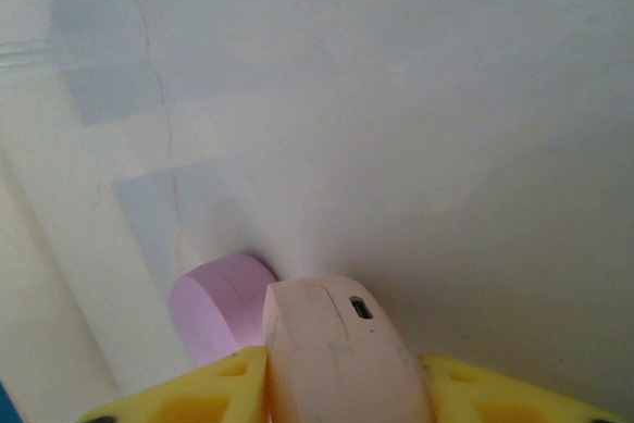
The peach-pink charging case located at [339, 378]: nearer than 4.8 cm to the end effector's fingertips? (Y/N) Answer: Y.
